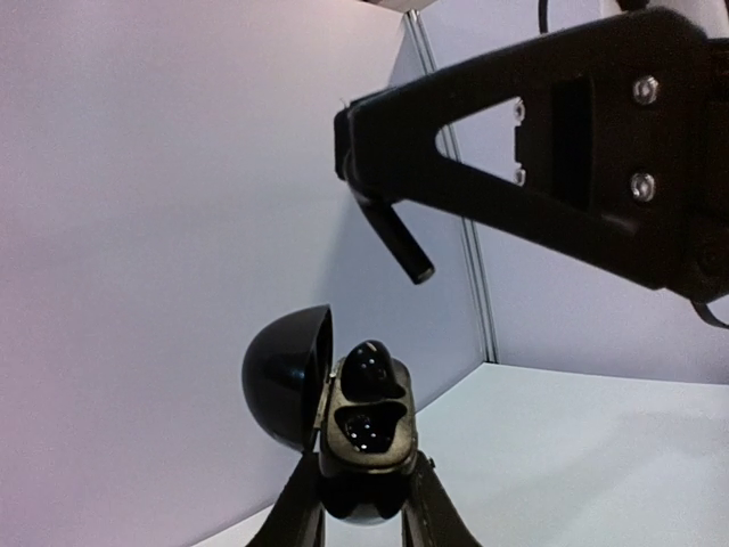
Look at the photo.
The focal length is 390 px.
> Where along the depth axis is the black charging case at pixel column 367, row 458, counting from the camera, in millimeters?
Around 66 mm.
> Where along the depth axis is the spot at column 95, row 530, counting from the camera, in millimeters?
Around 388 mm.
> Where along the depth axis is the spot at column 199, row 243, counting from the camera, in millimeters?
Around 541 mm.
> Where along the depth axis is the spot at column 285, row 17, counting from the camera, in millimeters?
Around 640 mm.
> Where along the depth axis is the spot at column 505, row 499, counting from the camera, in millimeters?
Around 468 mm.
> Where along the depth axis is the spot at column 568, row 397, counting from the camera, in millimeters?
Around 674 mm.
